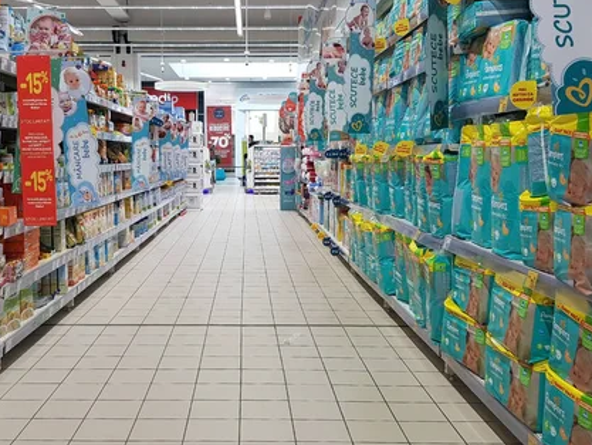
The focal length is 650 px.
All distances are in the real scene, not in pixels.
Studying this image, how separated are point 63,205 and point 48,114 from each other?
1186 millimetres

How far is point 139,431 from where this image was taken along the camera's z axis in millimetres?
3180

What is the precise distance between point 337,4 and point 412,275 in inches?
267

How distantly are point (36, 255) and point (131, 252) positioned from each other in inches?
173

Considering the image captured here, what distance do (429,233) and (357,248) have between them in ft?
8.29

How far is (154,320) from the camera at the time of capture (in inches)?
212

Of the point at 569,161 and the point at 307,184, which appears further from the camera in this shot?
the point at 307,184

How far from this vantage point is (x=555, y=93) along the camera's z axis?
2473mm

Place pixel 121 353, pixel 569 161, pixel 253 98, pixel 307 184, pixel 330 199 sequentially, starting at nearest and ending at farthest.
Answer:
pixel 569 161, pixel 121 353, pixel 330 199, pixel 307 184, pixel 253 98

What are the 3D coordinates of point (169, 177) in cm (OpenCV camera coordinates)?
(-257, -92, 1311)

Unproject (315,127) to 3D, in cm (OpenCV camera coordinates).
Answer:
(28, -135, 932)

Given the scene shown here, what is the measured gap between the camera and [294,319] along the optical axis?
551cm

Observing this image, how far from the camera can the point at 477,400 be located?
372 centimetres

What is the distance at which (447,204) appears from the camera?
3.96 meters

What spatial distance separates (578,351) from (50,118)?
3.45m

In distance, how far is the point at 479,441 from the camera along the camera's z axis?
317 cm

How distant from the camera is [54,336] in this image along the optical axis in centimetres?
489

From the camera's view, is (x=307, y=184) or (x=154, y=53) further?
(x=154, y=53)

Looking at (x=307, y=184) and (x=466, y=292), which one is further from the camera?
(x=307, y=184)

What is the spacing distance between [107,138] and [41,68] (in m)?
2.90

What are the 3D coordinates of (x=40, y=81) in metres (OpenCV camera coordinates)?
(-1.70, -0.94, 4.24)

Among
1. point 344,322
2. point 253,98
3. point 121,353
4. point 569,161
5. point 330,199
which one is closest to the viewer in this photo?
point 569,161

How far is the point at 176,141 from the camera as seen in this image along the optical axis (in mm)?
14314
